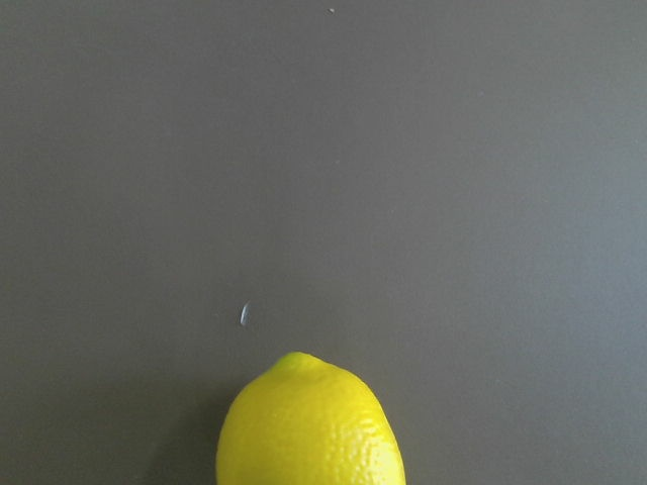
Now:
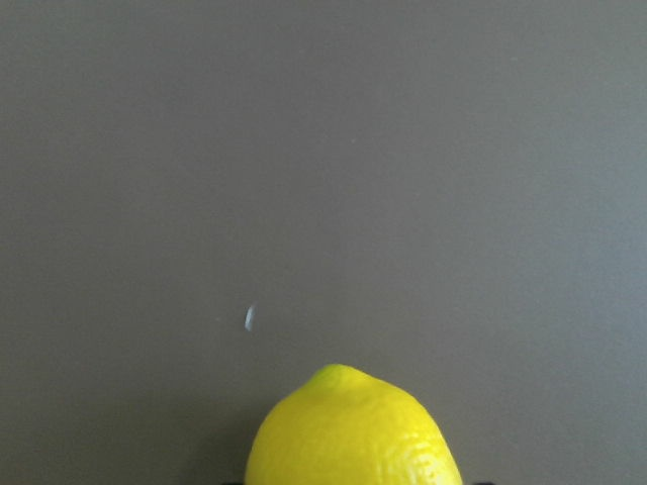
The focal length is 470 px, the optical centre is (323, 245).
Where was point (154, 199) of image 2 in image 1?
[162, 207]
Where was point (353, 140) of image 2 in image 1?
[339, 160]
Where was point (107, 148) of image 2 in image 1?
[121, 159]
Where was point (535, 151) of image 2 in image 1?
[498, 174]
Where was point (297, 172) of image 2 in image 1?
[289, 187]
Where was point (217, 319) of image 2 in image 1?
[216, 314]
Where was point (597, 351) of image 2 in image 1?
[543, 350]
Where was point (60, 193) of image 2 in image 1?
[78, 199]
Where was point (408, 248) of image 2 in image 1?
[384, 256]
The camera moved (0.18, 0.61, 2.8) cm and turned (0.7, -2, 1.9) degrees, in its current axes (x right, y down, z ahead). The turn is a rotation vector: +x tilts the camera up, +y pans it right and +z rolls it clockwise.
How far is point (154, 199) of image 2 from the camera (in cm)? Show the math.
Same point in image 1: (162, 207)
Lens distortion: small
Corrected for the turn = (162, 207) rotated by (-0.7, 2, -1.9) degrees = (179, 218)
Shift in x = 179 - 154 = 25 px
Pixels from centre = 179 - 323 = -144 px
Depth = (focal length · move right - pixels from centre · move ahead) / shift = (470 · 0.18 - (-144) · 2.8) / 25 = (84.6 - (-403.2)) / 25 = 487.8 / 25 = 19.5 cm
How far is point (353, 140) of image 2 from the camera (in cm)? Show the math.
Same point in image 1: (339, 160)
Lens distortion: small
Corrected for the turn = (339, 160) rotated by (-0.7, 2, -1.9) degrees = (353, 165)
Shift in y = 165 - 140 = 25 px
Pixels from centre = 165 - 245 = -80 px
Depth = (focal length · move down - pixels from centre · move ahead) / shift = (470 · 0.61 - (-80) · 2.8) / 25 = (286.7 - (-224)) / 25 = 510.7 / 25 = 20.4 cm
